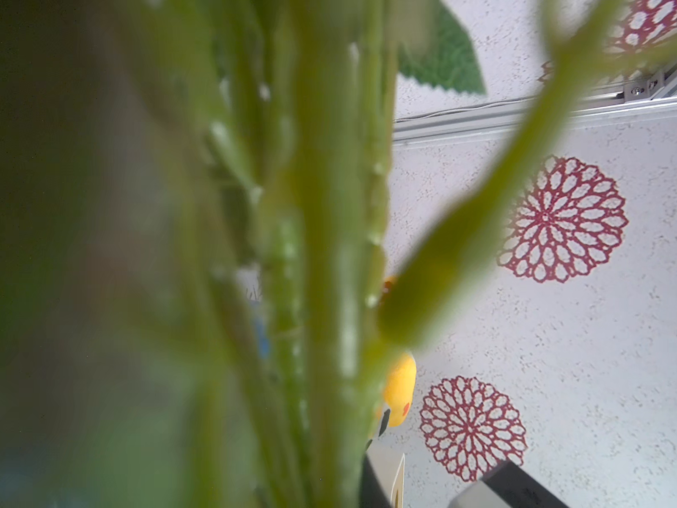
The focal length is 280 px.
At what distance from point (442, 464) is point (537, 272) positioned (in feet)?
1.202

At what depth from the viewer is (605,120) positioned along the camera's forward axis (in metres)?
0.487

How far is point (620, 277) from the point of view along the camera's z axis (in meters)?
0.471

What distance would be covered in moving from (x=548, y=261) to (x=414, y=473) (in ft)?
1.430

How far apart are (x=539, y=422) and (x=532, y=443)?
35mm

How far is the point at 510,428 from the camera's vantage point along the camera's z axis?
50.5 cm

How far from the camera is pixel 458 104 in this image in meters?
0.518

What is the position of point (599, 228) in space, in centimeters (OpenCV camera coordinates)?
(42.4, -3.9, 48.4)

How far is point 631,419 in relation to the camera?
455mm

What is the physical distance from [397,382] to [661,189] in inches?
20.19

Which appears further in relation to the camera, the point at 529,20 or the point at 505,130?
the point at 505,130

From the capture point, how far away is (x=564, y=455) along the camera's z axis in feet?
1.571

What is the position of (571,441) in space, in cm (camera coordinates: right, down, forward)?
(37.3, 28.2, 47.7)

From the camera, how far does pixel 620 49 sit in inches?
14.16

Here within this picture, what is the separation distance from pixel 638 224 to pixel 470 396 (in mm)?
372

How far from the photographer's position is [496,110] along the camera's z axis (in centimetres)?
51.1

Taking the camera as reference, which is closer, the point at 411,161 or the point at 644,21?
the point at 644,21

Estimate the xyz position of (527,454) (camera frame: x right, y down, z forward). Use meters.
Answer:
(0.316, 0.315, 0.495)

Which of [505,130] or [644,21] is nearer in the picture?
[644,21]

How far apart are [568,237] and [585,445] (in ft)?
1.016

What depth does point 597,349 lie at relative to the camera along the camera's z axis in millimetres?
474
